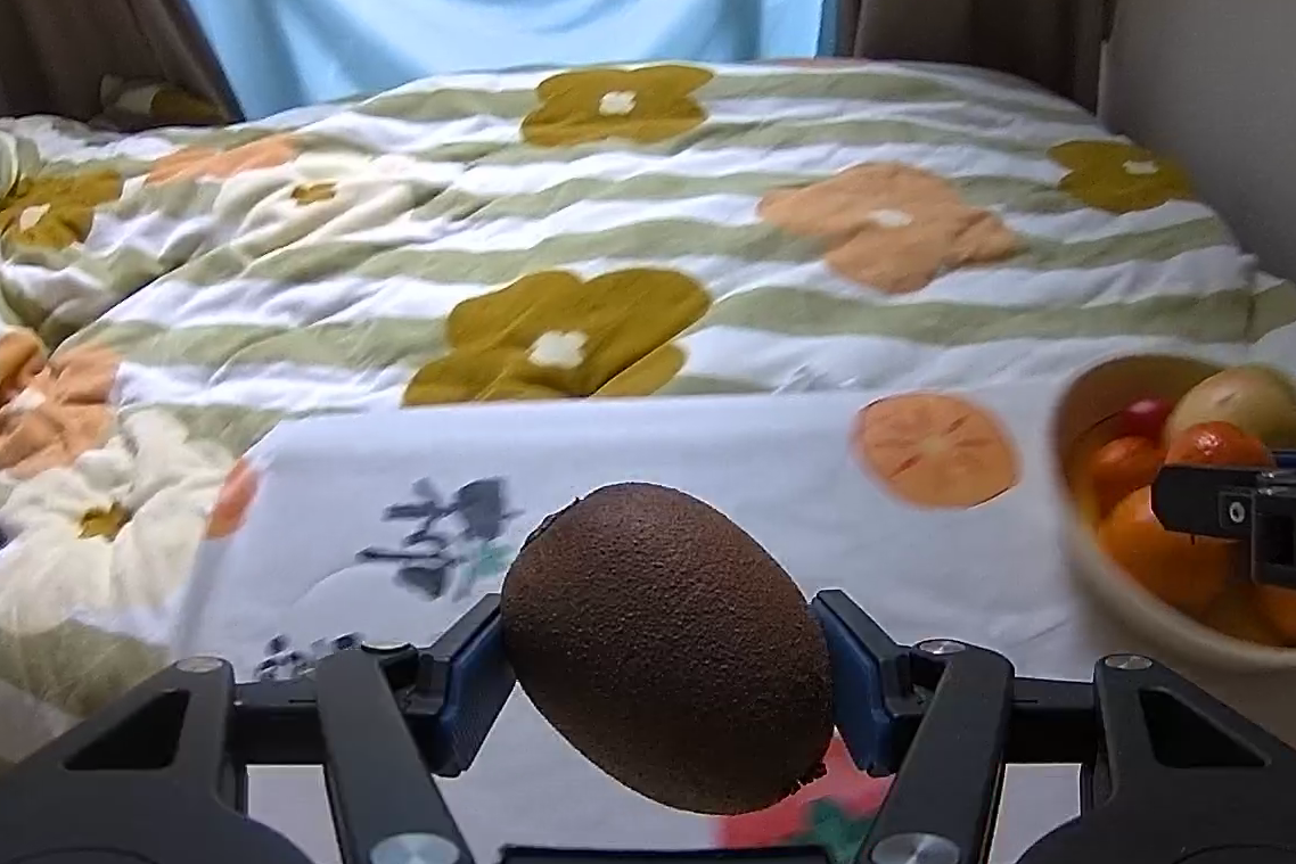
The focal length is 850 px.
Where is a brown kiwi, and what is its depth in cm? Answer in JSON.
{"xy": [657, 634], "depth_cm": 12.0}
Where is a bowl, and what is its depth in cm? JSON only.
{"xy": [1221, 639], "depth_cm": 27.2}
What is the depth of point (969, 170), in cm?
102.3
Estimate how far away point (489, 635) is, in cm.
12.8
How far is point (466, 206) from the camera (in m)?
1.003
